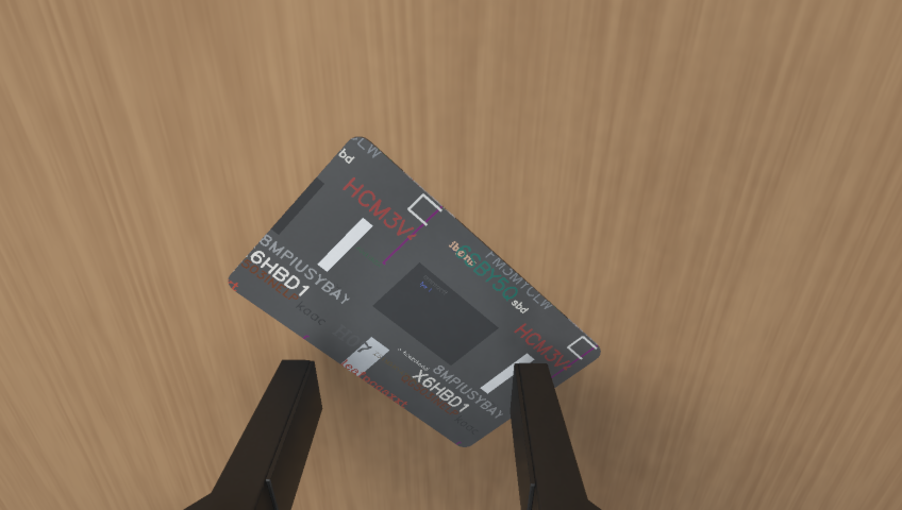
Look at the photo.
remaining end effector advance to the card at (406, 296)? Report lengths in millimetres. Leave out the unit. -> 14
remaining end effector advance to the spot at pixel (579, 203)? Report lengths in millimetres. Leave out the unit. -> 16
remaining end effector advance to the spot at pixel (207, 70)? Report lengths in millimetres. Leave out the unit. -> 17
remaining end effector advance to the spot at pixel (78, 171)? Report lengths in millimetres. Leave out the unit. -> 16
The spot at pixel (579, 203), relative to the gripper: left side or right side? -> right
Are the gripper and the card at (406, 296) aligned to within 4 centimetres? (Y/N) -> Y
